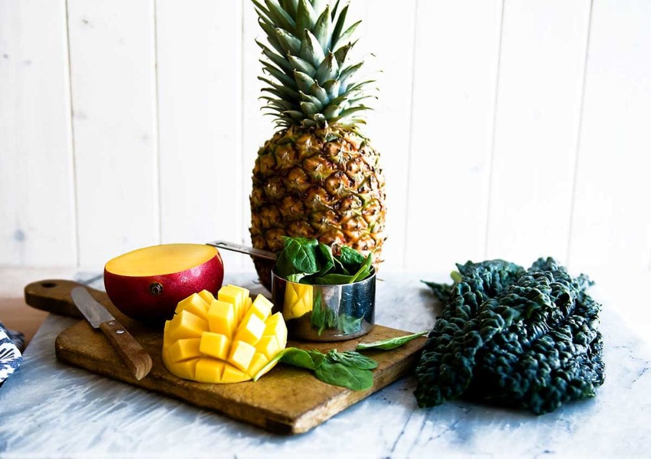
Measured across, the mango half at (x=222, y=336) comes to 9.7cm.
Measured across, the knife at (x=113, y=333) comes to 1.6cm.
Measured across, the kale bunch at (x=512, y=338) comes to 13.9cm.
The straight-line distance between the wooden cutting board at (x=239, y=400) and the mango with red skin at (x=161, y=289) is 15.7cm.
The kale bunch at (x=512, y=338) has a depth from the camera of 74.4cm.
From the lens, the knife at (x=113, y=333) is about 81.8cm away.
